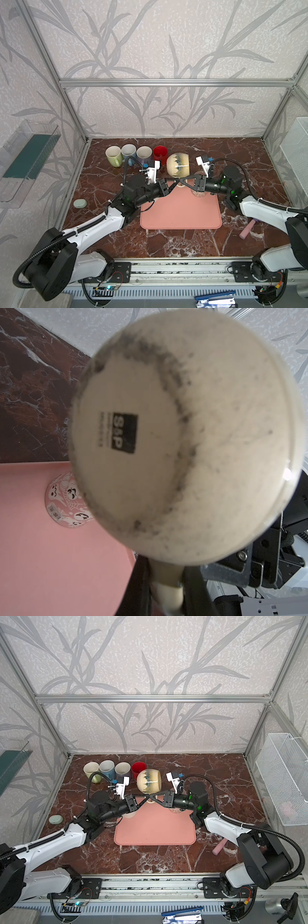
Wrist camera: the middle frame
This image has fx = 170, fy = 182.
Operator: How far do the fingertips need to slide left or right to match up with the ghost-print cup near (x=63, y=505)?
Robot: Left by 15.5 centimeters
Operator: Robot, how far forward along the approach axis is the ghost-print cup near (x=63, y=505) from your fingertips?
Robot: Around 13.1 centimeters
